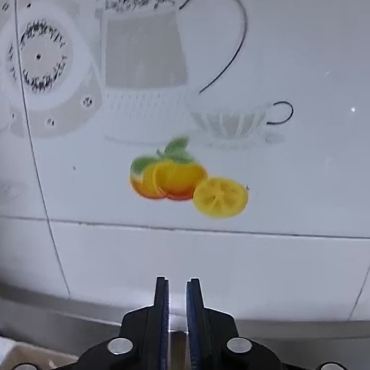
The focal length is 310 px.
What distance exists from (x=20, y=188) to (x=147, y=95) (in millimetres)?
166

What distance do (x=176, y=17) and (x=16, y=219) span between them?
0.859ft

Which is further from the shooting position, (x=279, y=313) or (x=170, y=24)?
(x=279, y=313)

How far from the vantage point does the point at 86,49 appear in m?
0.220

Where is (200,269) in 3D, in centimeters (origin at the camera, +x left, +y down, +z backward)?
(-1.5, 8.1, -28.6)

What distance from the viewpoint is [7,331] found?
35.5cm

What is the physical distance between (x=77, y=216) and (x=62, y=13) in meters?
0.190

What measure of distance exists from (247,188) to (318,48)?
0.412 feet

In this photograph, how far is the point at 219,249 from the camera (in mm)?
273

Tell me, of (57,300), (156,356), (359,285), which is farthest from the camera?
(57,300)

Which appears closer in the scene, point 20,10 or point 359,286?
point 20,10

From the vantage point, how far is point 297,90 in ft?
0.687

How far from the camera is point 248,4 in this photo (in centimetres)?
19.0

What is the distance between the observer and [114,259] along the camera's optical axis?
0.982 feet

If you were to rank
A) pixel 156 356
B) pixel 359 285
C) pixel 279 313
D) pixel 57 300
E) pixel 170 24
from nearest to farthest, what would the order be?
1. pixel 156 356
2. pixel 170 24
3. pixel 359 285
4. pixel 279 313
5. pixel 57 300

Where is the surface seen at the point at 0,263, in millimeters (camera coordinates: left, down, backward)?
(241, 99, -339)

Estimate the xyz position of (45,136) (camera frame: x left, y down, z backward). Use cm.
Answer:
(12.7, -4.6, -25.7)

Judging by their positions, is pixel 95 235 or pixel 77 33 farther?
pixel 95 235

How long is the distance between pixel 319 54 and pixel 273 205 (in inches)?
5.06

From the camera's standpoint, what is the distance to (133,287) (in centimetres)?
31.0

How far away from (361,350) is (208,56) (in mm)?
341

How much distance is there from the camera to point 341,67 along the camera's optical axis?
195 mm

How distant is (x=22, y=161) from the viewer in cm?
27.1
